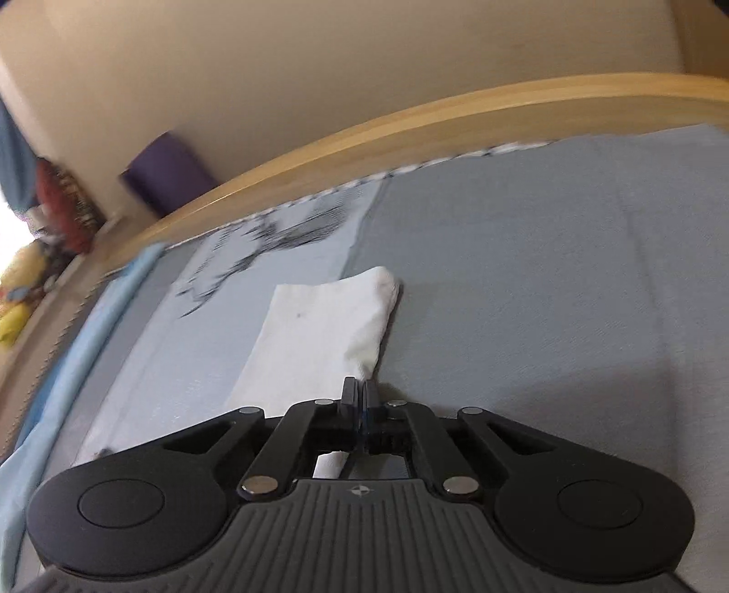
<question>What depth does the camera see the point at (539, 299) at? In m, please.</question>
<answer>~0.152 meters</answer>
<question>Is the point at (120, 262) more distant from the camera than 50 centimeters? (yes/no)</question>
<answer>Yes</answer>
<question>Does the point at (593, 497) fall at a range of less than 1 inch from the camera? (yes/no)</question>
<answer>No</answer>
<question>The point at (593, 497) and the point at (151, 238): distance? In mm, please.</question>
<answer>~805 millimeters</answer>
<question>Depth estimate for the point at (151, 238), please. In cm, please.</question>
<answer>~64.3 centimeters</answer>
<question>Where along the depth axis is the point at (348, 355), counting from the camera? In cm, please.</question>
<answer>~17.3 centimeters</answer>
